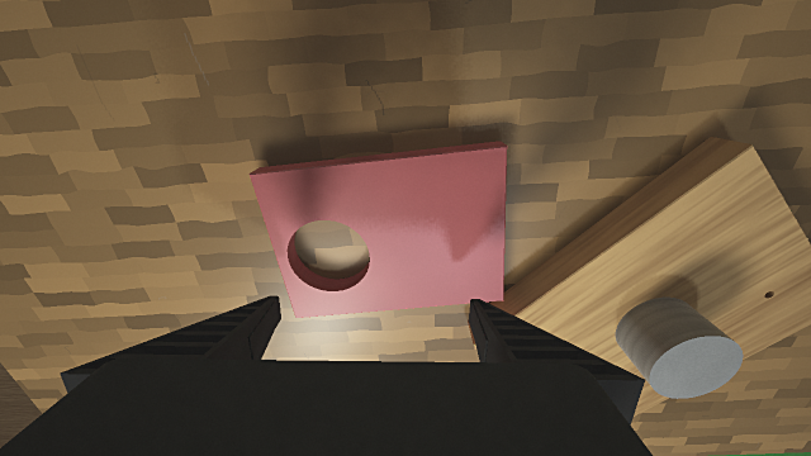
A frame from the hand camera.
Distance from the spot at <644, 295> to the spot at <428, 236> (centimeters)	10.5
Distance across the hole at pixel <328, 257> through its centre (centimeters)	3.9
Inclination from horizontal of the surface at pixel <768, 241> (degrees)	0
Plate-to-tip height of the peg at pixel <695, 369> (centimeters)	2.5
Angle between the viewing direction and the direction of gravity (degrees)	25
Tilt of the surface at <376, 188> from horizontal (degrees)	0
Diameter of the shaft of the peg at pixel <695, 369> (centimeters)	3.7
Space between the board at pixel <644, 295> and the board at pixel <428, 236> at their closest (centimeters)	0.4
